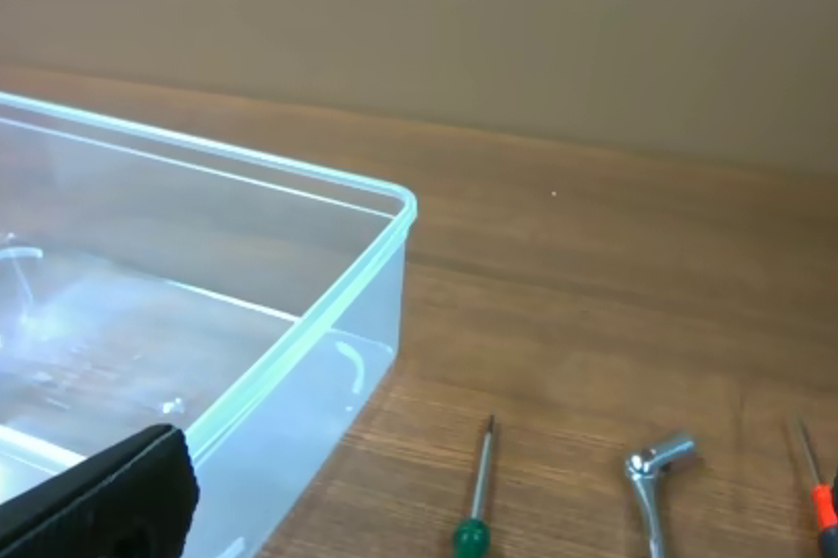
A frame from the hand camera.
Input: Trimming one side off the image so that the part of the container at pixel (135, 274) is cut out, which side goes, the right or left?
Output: left
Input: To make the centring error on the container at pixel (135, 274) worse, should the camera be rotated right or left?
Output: right
